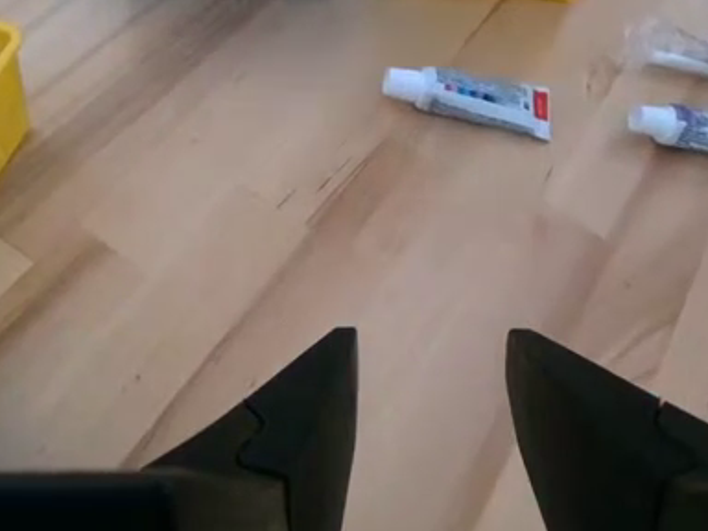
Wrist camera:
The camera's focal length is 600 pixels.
- How far is point <26, 0> from me, looking through this camera in meters?
- approximately 0.344 m
- What is the depth value of point <102, 413> in meters?
- approximately 0.259 m
- Tell me the distance between the camera and point <225, 266>. [meters]
- approximately 0.292 m
- Estimate the real-world distance between point <102, 413> and point <225, 266>. [meters]
- approximately 0.084 m
